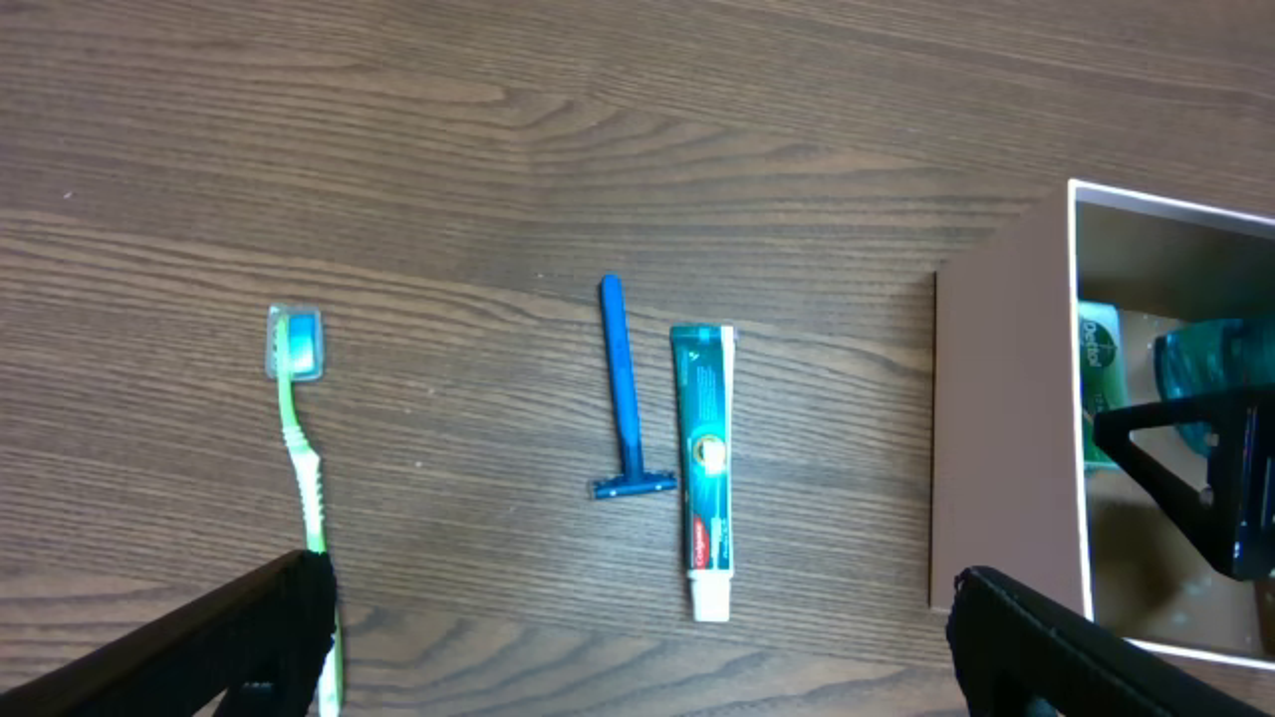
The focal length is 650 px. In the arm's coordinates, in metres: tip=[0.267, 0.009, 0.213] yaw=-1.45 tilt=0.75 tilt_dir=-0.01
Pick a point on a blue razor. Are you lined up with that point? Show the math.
Blue razor: pixel (620, 409)
Where the gripper would land, going straight down: (577, 560)
Gap right in the picture ~ 0.018 m
Gap up in the picture ~ 0.071 m
Picture right, in the arm's axes = (cos(yaw), sin(yaw)) = (cos(-1.45), sin(-1.45)) = (0.121, -0.993)
Picture up, in the arm's axes = (-sin(yaw), cos(yaw)) = (0.993, 0.121)
Move = gap right * picture right + gap up * picture up = 0.018 * (0.121, -0.993) + 0.071 * (0.993, 0.121) = (0.073, -0.009) m
New position = tip + move = (0.267, 0.009) + (0.073, -0.009) = (0.340, 0.000) m
Length of the move = sqrt(0.073**2 + (-0.009)**2) = 0.074 m
Lined up (within 0.02 m)? 0.074 >= 0.02, so no
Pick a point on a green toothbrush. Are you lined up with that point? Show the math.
Green toothbrush: pixel (301, 459)
Where the gripper would land, going straight down: (577, 560)
Gap right in the picture ~ -0.129 m
Gap up in the picture ~ 0.043 m
Picture right, in the arm's axes = (cos(yaw), sin(yaw)) = (cos(-1.45), sin(-1.45)) = (0.121, -0.993)
Picture up, in the arm's axes = (-sin(yaw), cos(yaw)) = (0.993, 0.121)
Move = gap right * picture right + gap up * picture up = -0.129 * (0.121, -0.993) + 0.043 * (0.993, 0.121) = (0.027, 0.133) m
New position = tip + move = (0.267, 0.009) + (0.027, 0.133) = (0.294, 0.142) m
Length of the move = sqrt(0.027**2 + 0.133**2) = 0.136 m
Lined up (within 0.02 m)? 0.136 >= 0.02, so no
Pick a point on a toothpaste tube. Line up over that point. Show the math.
Toothpaste tube: pixel (704, 471)
Where the gripper would land, going straight down: (577, 560)
Gap right in the picture ~ 0.058 m
Gap up in the picture ~ 0.042 m
Picture right, in the arm's axes = (cos(yaw), sin(yaw)) = (cos(-1.45), sin(-1.45)) = (0.121, -0.993)
Picture up, in the arm's axes = (-sin(yaw), cos(yaw)) = (0.993, 0.121)
Move = gap right * picture right + gap up * picture up = 0.058 * (0.121, -0.993) + 0.042 * (0.993, 0.121) = (0.049, -0.053) m
New position = tip + move = (0.267, 0.009) + (0.049, -0.053) = (0.316, -0.044) m
Length of the move = sqrt(0.049**2 + (-0.053)**2) = 0.072 m
Already lined up (within 0.02 m)? 0.072 >= 0.02, so no
